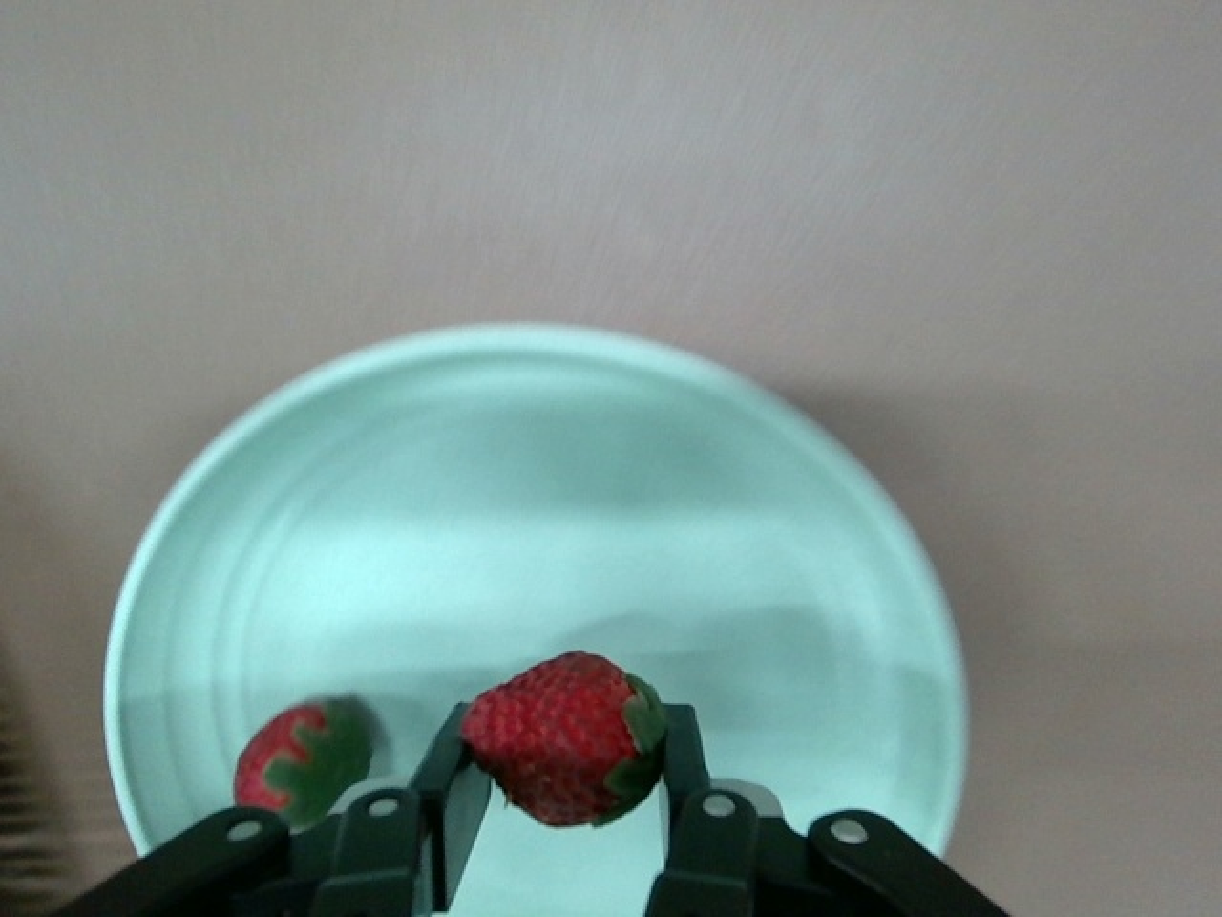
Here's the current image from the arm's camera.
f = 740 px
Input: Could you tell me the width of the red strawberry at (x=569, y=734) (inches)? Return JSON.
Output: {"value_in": 1.4}
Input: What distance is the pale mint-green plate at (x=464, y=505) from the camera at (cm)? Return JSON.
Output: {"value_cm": 17.8}
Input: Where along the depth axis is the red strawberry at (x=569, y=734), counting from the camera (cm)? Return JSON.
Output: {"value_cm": 13.5}
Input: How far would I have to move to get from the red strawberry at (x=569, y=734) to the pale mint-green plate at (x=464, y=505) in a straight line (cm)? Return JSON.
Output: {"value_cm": 6.5}
